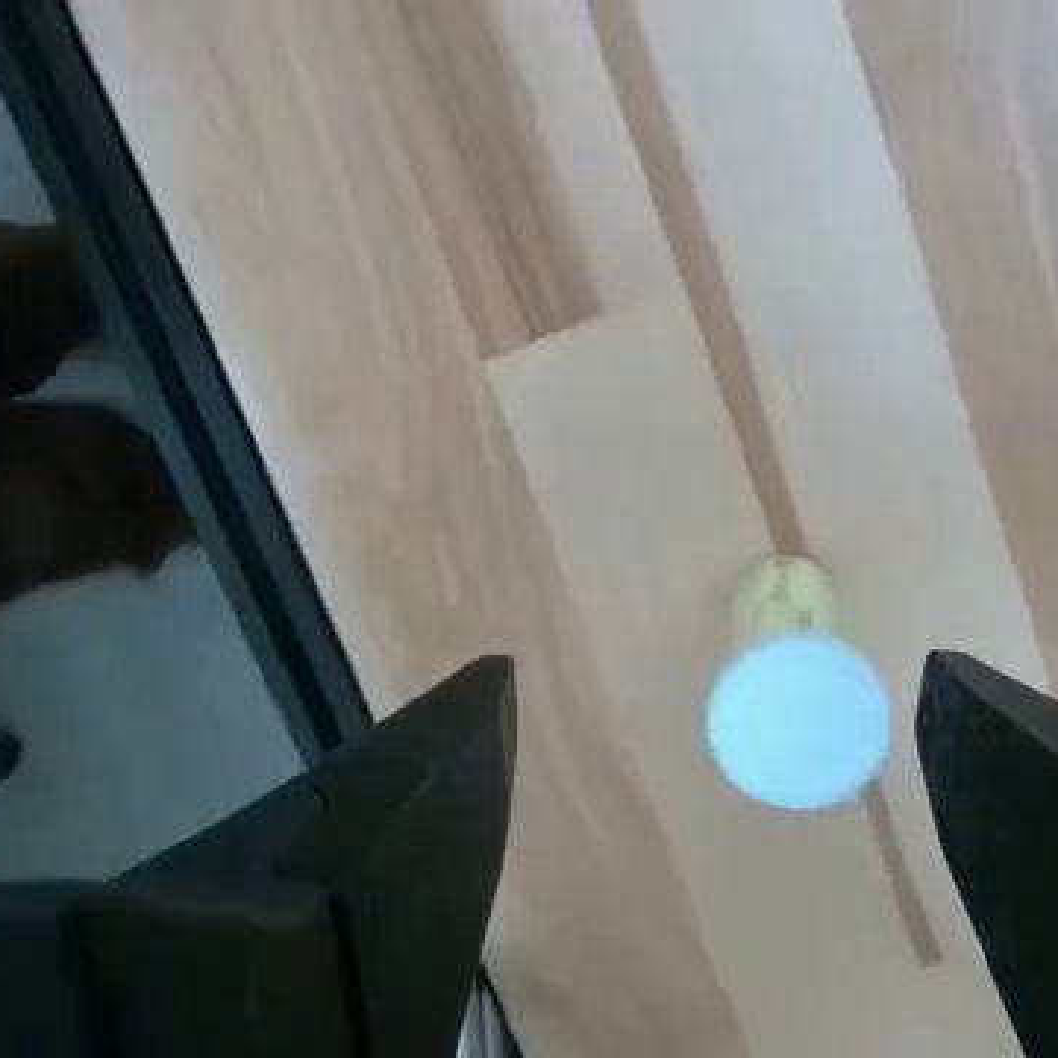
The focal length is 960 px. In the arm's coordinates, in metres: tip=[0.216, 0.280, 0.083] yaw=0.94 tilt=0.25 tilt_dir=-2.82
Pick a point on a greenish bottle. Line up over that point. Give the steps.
Greenish bottle: pixel (797, 715)
Spot straight below the gripper: (771, 534)
Gap right in the picture ≈ 0.009 m
Gap up in the picture ≈ -0.012 m
Picture right, in the arm's axes = (cos(yaw), sin(yaw)) = (cos(0.94), sin(0.94)) = (0.590, 0.808)
Picture up, in the arm's axes = (-sin(yaw), cos(yaw)) = (-0.808, 0.590)
Move = gap right × picture right + gap up × picture up = 0.009 × (0.590, 0.808) + (-0.012) × (-0.808, 0.590) = (0.015, 0.000) m
Goal = tip + move = (0.216, 0.280) + (0.015, 0.000) = (0.231, 0.280) m
Length of the move = √(0.015² + 0.000²) = 0.015 m
Lined up to begin with (within 0.02 m)? 0.015 < 0.02, so yes
